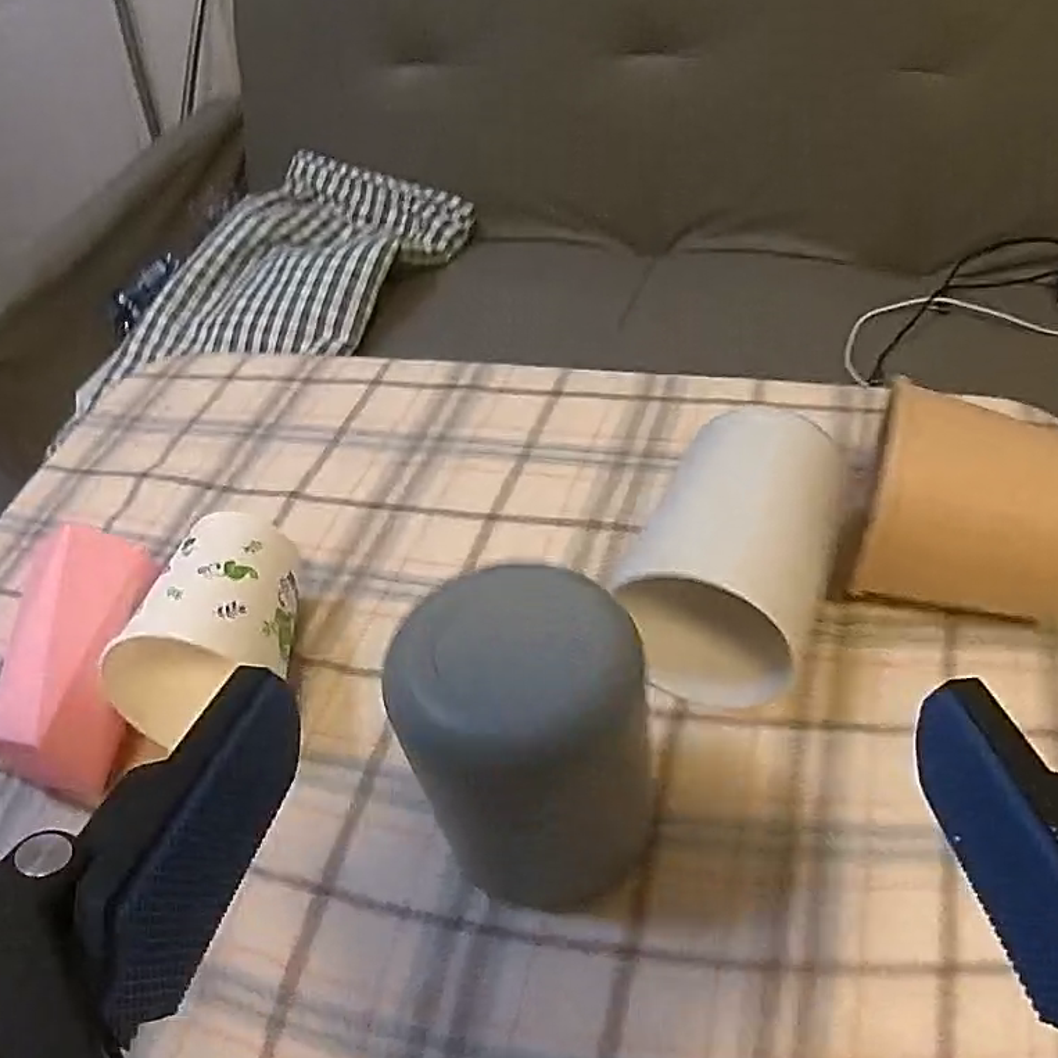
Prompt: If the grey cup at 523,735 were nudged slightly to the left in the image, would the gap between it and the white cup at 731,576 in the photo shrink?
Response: No.

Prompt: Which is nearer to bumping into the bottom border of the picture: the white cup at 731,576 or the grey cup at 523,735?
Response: The grey cup.

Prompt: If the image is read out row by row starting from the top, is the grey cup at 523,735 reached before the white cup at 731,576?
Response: No.

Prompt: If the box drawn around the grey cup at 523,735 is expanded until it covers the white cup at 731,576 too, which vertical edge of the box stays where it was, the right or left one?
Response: Left.

